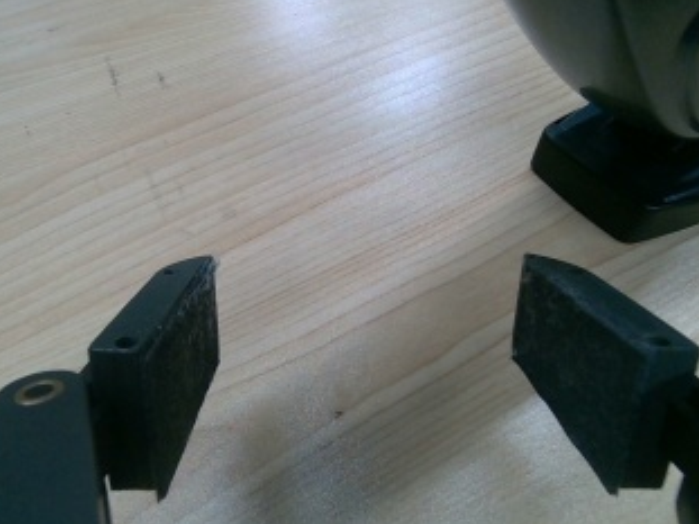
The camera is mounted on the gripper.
Weighing pixel (641, 403) against pixel (569, 77) for camera distance, the nearer is pixel (641, 403).
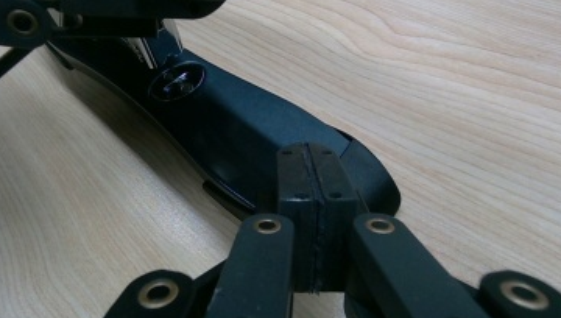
Weighing pixel (328, 268) against pixel (59, 236) for camera distance, the nearer is pixel (328, 268).
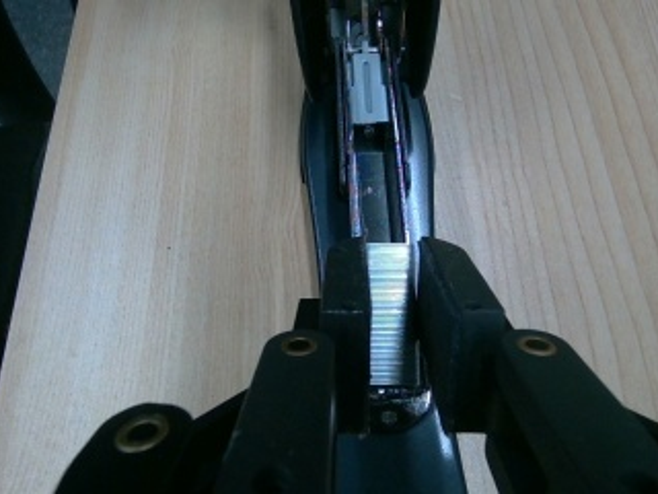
Weighing pixel (175, 344) against pixel (223, 416) for camera distance, the nearer is pixel (223, 416).
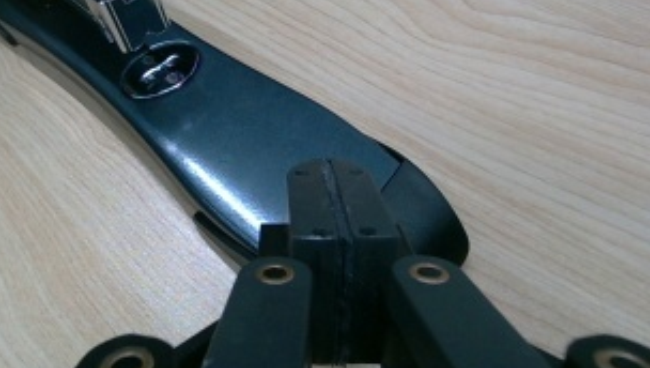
Weighing pixel (65, 238) against pixel (289, 249) for camera distance, the nearer is pixel (289, 249).
